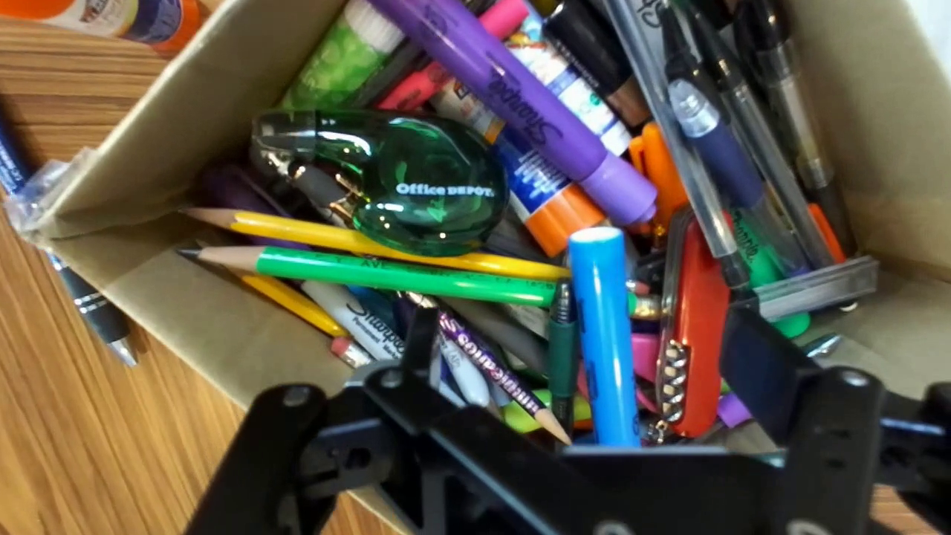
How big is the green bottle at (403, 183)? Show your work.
Physical size ≈ 7.2 cm
Opposite edges: (288, 171), (508, 194)
Size in the image = √((508 − 288)² + (194 − 171)²) = 221 px
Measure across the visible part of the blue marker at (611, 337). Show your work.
Physical size ≈ 1.6 cm
Opposite edges: (581, 340), (629, 336)
Size in the image = √((629 − 581)² + (340 − 336)²) = 48 px
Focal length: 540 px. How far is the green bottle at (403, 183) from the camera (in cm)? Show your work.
Depth = focal length × physical size / size in the image = 540 × 7.2 / 221 = 17.6 cm
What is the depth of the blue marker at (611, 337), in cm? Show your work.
Depth = focal length × physical size / size in the image = 540 × 1.6 / 48 = 18.0 cm
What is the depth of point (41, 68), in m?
0.219
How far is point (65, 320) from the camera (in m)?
0.246
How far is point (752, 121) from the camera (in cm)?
17.4
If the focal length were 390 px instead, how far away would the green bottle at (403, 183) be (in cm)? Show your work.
Depth = focal length × physical size / size in the image = 390 × 7.2 / 221 = 12.7 cm
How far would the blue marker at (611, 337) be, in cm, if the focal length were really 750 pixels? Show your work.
Depth = focal length × physical size / size in the image = 750 × 1.6 / 48 = 25.0 cm
